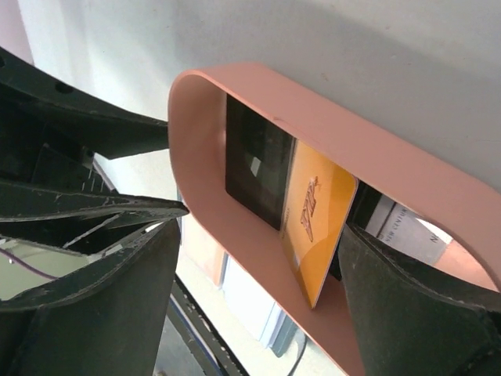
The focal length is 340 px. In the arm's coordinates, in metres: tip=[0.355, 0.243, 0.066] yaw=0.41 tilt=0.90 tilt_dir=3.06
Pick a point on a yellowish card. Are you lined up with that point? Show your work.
Yellowish card: pixel (321, 187)
Where the gripper would land, going straight down: (306, 200)
Offset right in the image ~ 0.009 m
Offset up in the image ~ 0.011 m
Image right, in the arm's axes = (cos(yaw), sin(yaw)) = (cos(0.41), sin(0.41)) = (0.917, 0.399)
Image up, in the arm's axes = (-sin(yaw), cos(yaw)) = (-0.399, 0.917)
Move = offset right * image right + offset up * image up = 0.009 * (0.917, 0.399) + 0.011 * (-0.399, 0.917) = (0.004, 0.014) m
Target = tip + move = (0.355, 0.243) + (0.004, 0.014) = (0.359, 0.257) m
Length of the move = sqrt(0.004**2 + 0.014**2) = 0.015 m
Lined up (within 0.02 m)? 0.015 < 0.02, so yes
